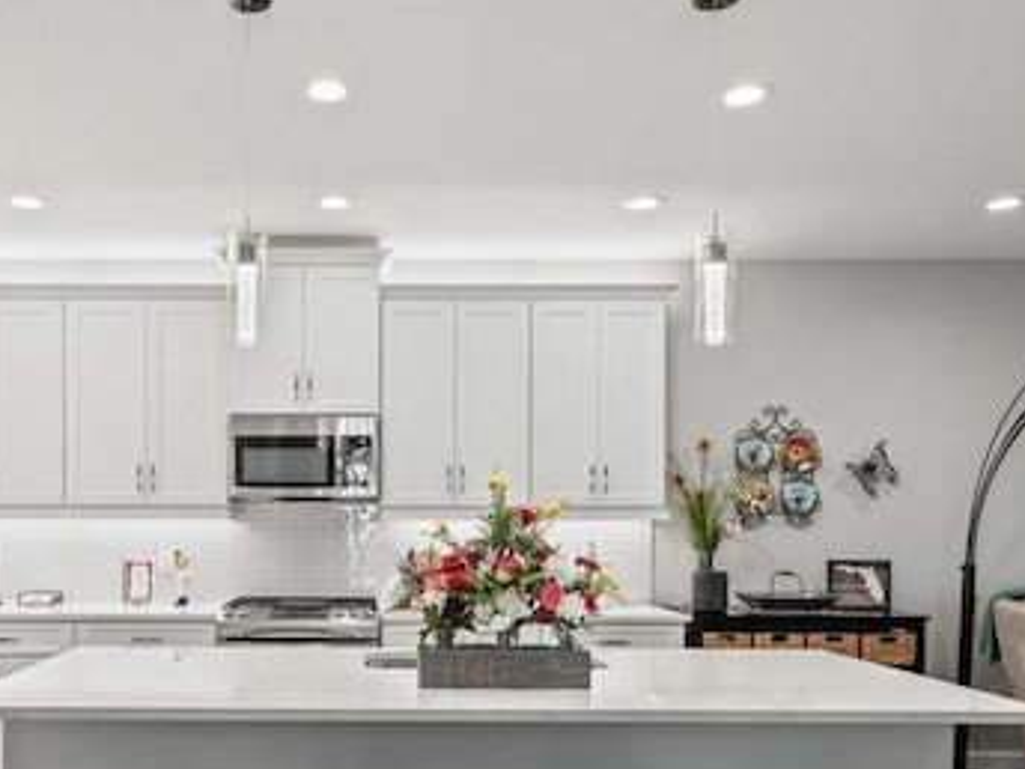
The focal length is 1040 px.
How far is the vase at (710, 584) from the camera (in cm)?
518.4
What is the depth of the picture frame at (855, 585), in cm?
552.0
